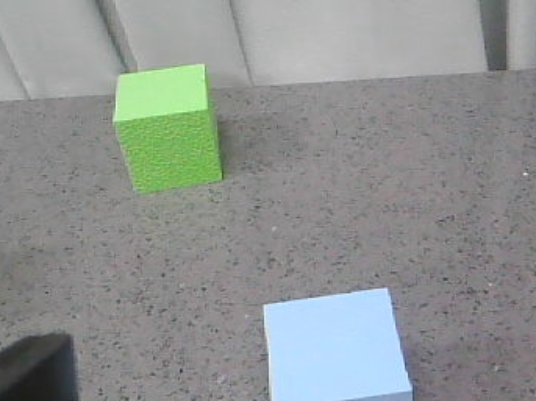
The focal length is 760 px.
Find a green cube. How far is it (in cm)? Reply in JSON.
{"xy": [163, 119], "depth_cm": 49.5}
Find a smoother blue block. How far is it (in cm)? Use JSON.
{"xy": [339, 386], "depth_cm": 32.0}
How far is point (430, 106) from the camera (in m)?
0.593
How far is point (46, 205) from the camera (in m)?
0.526
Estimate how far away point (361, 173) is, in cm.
53.2
